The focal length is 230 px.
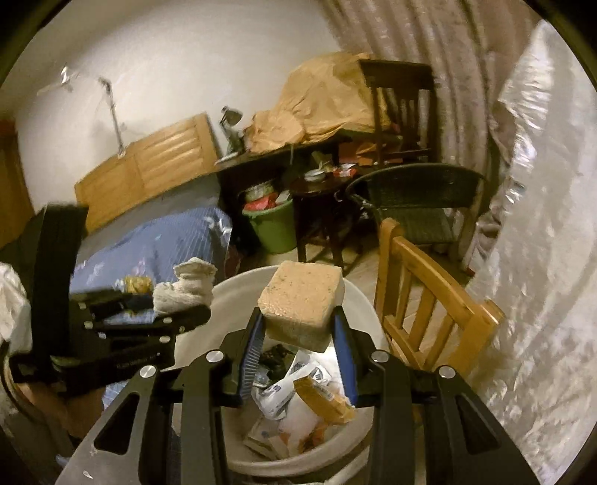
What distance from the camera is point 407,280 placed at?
1.109ft

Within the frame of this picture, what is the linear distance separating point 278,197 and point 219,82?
1.206 m

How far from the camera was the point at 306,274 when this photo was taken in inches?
4.91

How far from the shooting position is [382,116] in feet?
3.137

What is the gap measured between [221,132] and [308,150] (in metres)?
0.896

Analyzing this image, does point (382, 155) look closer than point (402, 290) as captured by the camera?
No

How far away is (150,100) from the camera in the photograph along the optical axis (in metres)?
1.291

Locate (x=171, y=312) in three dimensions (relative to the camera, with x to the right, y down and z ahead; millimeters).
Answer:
(-106, 48, 166)

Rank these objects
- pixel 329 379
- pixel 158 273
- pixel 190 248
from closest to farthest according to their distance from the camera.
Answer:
pixel 329 379 → pixel 158 273 → pixel 190 248

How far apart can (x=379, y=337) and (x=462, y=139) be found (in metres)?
0.894

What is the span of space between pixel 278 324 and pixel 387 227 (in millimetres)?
288

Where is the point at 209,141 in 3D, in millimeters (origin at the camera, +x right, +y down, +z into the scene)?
(-719, -898, 1586)

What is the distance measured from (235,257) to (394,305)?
0.638 metres

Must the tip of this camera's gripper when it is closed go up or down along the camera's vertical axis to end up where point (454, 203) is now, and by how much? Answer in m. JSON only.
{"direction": "up", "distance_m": 0.184}

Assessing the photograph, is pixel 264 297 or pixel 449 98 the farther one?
pixel 449 98

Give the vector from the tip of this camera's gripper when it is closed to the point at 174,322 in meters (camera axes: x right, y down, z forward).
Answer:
(-0.094, 0.014, 0.018)

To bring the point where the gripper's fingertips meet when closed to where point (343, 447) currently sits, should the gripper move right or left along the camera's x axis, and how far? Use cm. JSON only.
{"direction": "right", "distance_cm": 3.2}

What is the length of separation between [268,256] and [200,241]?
0.806 m

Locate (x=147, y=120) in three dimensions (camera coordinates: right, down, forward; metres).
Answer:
(-1.267, -1.120, 1.368)

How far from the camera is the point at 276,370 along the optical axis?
33.9 centimetres

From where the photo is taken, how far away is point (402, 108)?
77.9 cm

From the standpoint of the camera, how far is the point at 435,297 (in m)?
0.272

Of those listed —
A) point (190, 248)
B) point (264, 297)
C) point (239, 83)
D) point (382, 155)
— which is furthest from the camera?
point (239, 83)

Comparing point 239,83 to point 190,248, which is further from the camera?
point 239,83

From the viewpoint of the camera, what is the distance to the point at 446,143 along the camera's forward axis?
0.756 m

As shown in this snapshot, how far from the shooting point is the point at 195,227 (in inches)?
26.07

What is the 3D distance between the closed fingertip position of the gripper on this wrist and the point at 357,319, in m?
0.132
